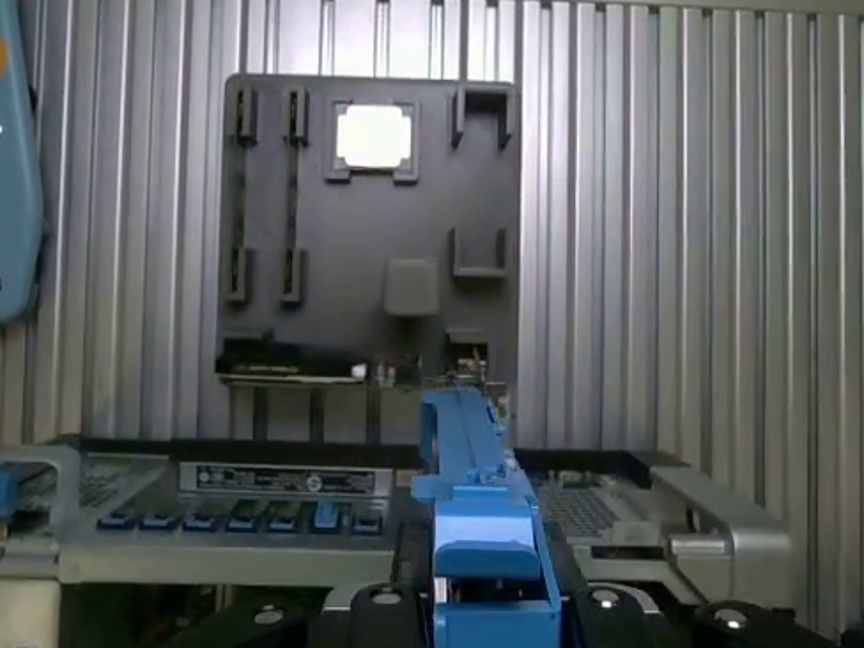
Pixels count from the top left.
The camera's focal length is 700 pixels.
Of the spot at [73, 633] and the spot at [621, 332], the spot at [621, 332] is lower.
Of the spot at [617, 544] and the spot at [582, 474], the spot at [617, 544] is higher.
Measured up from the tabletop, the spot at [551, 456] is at 0.7 inches.
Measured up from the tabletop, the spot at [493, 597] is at 15.0 inches.
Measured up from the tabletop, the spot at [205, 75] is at 0.0 inches.
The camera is 19.2 inches above the tabletop.
